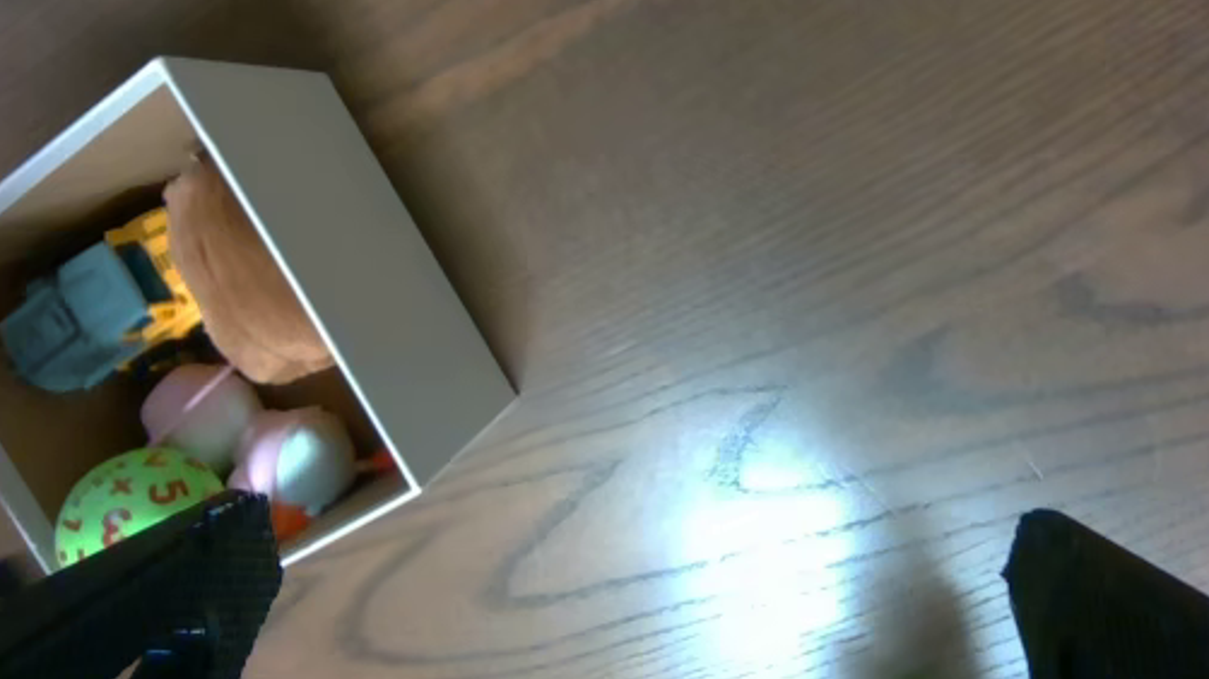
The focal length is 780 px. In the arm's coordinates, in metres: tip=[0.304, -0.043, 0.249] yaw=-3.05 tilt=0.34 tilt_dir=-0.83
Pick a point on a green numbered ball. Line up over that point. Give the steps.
Green numbered ball: pixel (152, 482)
Going straight down, the gripper lands at: (760, 262)
Offset right in the image: about -0.253 m
Offset up in the image: about -0.095 m
Image right, in the arm's axes = (cos(yaw), sin(yaw)) = (cos(-3.05), sin(-3.05)) = (-0.996, -0.091)
Image up, in the arm's axes = (-sin(yaw), cos(yaw)) = (0.091, -0.996)
Move = offset right * image right + offset up * image up = -0.253 * (-0.996, -0.091) + (-0.095) * (0.091, -0.996) = (0.243, 0.118) m
New position = tip + move = (0.304, -0.043) + (0.243, 0.118) = (0.547, 0.075) m
Distance to move = sqrt(0.243^2 + 0.118^2) = 0.270 m
Lined up to begin with (within 0.02 m)? 0.270 >= 0.02, so no
